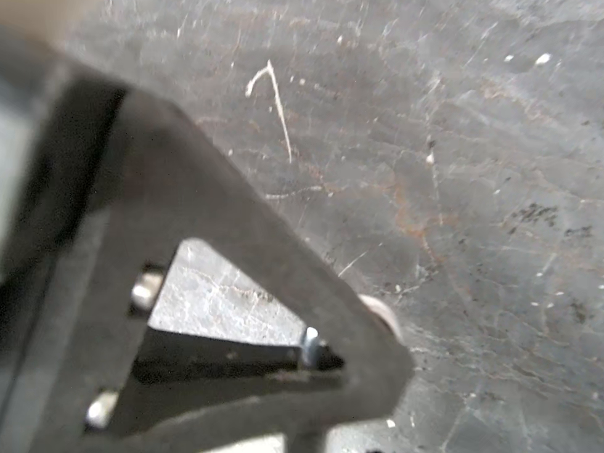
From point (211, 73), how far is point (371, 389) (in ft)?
0.77

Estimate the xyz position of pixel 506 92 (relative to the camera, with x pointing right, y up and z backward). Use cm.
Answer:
(10.8, 6.7, -23.0)

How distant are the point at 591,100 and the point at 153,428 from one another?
0.805 ft

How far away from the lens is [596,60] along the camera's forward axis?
0.23 meters

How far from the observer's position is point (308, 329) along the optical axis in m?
0.09

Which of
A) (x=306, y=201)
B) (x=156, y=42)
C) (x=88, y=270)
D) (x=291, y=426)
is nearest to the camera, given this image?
(x=88, y=270)

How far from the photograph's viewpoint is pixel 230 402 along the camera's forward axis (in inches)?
3.15

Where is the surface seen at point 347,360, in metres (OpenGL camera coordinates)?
(0.009, -0.027, -0.088)

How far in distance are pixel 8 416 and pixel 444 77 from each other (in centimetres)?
24.2

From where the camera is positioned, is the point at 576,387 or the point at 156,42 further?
the point at 156,42

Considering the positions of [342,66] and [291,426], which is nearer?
[291,426]

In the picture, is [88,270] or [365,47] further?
[365,47]

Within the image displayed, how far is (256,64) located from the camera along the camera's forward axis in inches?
10.55

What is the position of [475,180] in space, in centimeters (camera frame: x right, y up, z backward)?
(8.8, 2.2, -21.8)

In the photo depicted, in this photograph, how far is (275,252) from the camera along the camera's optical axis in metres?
0.07

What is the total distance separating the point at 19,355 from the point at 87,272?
0.051 ft

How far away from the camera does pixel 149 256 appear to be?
0.06m

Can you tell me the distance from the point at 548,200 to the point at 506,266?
37 mm

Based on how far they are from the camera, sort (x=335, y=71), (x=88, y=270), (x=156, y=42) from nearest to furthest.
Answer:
(x=88, y=270)
(x=335, y=71)
(x=156, y=42)

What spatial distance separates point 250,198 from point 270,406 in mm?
42

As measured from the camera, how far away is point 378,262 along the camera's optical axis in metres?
0.21

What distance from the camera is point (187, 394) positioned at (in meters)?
0.08

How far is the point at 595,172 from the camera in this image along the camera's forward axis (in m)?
0.21
